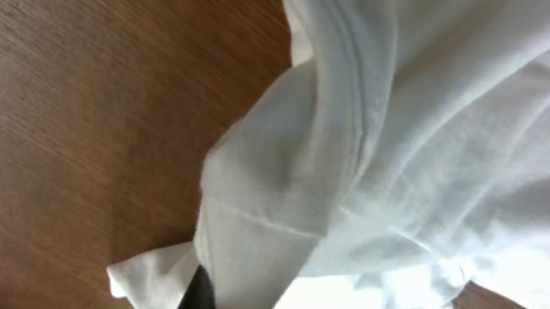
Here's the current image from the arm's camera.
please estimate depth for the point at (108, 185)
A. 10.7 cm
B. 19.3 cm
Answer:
B
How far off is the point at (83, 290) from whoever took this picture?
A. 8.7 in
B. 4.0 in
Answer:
A
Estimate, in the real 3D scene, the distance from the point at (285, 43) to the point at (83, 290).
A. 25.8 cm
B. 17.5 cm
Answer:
B
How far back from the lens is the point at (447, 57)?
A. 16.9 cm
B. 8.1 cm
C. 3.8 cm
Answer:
A
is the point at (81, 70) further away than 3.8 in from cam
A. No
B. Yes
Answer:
B
